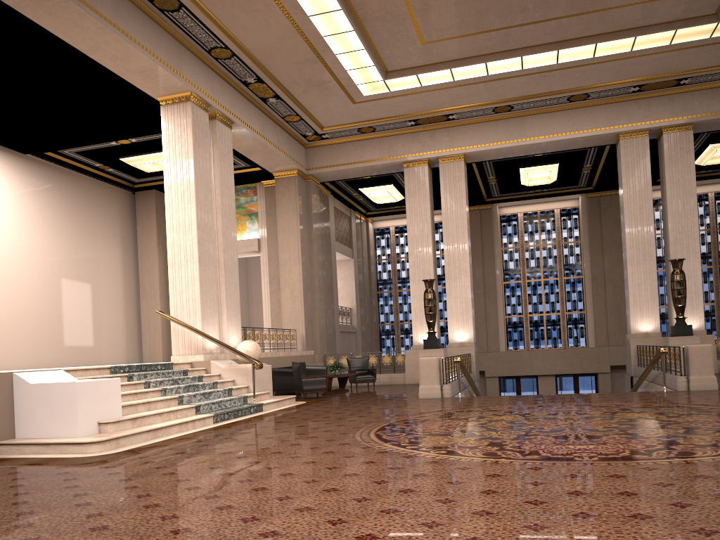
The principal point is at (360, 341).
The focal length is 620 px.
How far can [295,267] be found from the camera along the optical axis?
58.9ft

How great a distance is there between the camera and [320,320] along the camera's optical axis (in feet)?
61.4

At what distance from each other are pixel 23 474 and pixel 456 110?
46.3 feet

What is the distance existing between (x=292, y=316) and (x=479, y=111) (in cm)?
761

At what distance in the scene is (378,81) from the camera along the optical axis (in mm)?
14588

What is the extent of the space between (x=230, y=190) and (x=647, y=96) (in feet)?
35.7

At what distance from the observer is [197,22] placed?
1147 centimetres

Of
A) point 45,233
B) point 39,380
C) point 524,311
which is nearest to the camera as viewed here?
point 39,380

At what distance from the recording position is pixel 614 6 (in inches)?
474

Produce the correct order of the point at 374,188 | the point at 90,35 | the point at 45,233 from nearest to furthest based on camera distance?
the point at 90,35 < the point at 45,233 < the point at 374,188

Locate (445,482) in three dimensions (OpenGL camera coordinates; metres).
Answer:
(0.63, -1.05, -4.58)

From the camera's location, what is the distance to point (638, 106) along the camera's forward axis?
1596 centimetres

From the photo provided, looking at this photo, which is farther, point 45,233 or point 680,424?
point 45,233

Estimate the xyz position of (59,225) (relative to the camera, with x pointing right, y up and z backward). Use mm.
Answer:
(-8018, 3088, -16525)

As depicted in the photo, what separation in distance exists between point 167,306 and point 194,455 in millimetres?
14026

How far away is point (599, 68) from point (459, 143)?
13.2ft

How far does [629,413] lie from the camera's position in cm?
820

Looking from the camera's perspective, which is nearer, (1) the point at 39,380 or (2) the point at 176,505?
(2) the point at 176,505

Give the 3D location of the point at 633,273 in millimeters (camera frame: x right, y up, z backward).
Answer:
(7135, 1770, -16139)

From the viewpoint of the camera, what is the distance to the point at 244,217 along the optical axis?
1925 cm

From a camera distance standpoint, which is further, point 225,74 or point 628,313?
point 628,313

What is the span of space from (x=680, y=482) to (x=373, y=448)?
9.63 ft

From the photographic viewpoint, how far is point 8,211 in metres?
14.9
